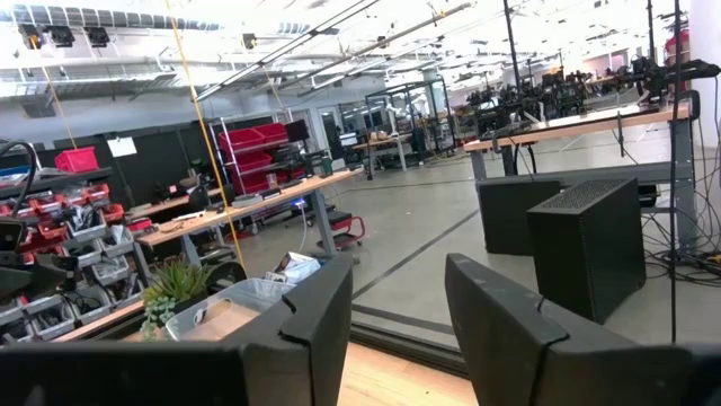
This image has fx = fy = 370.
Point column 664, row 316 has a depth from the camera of 1.55 metres.
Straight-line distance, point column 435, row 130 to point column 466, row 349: 5.36 metres.
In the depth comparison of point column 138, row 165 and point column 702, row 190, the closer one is point column 702, row 190.
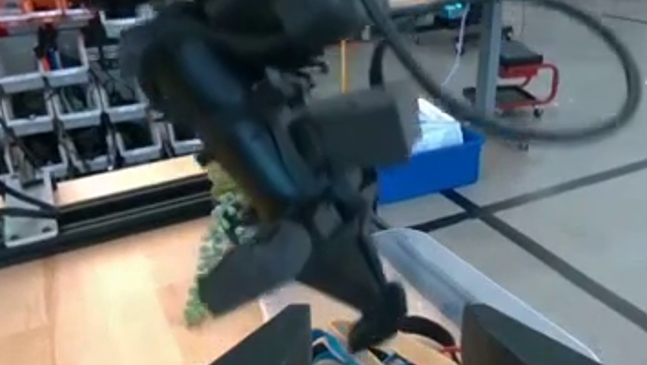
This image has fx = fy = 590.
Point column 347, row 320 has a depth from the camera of 0.46 metres.
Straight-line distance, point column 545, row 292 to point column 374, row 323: 1.65 metres.
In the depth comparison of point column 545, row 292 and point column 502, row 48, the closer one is point column 545, row 292.
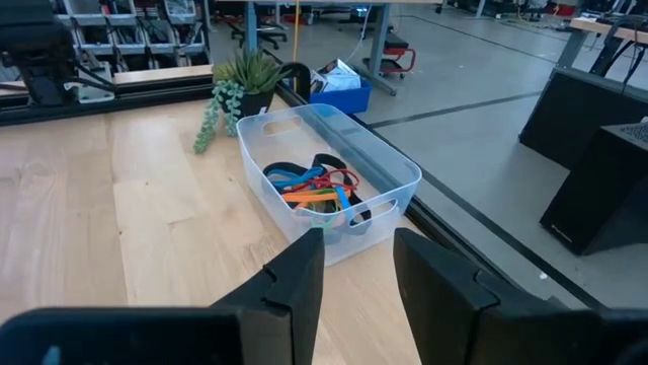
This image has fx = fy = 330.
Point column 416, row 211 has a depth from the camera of 0.38 metres.
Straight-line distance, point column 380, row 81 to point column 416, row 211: 2.74 metres.
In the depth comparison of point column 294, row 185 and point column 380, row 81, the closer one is point column 294, row 185.
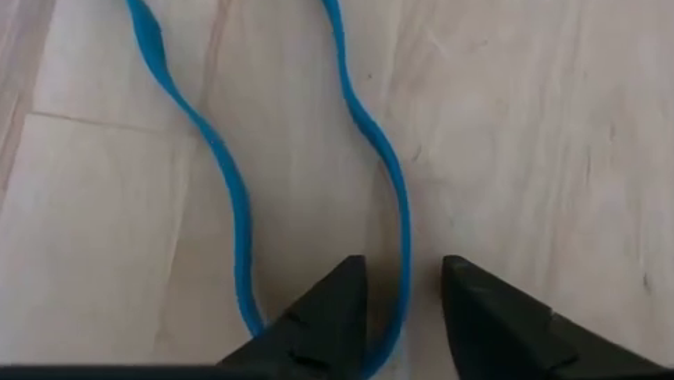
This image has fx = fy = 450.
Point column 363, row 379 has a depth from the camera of 0.10 metres.
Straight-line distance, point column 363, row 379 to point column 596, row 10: 0.10 metres.
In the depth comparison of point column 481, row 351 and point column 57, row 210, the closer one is point column 481, row 351.
